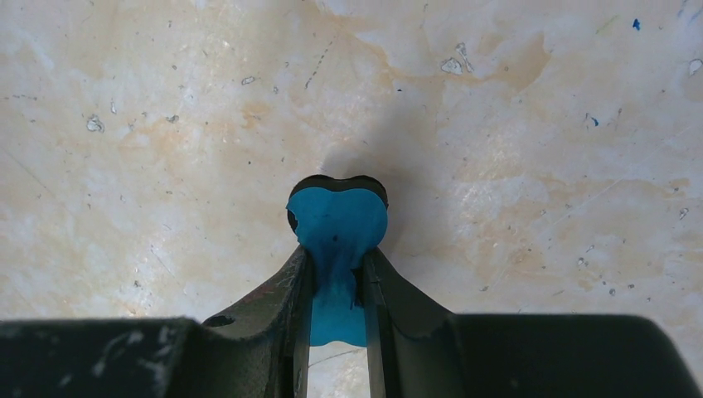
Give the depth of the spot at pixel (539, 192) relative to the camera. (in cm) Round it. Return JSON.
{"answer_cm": 15}
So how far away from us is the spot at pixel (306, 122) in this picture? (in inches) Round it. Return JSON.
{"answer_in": 6}
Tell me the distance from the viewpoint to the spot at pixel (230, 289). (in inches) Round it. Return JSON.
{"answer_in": 8}
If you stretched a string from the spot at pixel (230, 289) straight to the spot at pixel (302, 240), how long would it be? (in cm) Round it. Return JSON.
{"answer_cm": 9}
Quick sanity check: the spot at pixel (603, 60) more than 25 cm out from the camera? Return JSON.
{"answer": false}
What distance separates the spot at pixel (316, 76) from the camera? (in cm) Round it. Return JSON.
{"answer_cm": 15}
